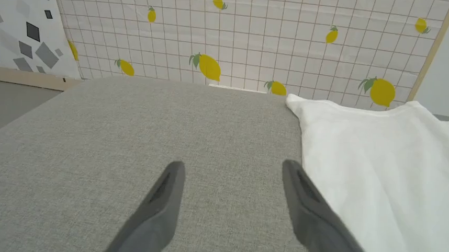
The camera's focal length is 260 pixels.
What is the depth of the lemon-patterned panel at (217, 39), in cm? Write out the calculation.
Actual span ≈ 129.1 cm
Endpoints: (68, 39), (439, 39)
Span in the image = 439 − 68 = 371 px
Depth = focal length × actual span / span in the image = 260 × 129.1 / 371 = 90.5 cm
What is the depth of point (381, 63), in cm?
80.3
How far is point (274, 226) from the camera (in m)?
0.208
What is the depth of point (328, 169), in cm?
26.0
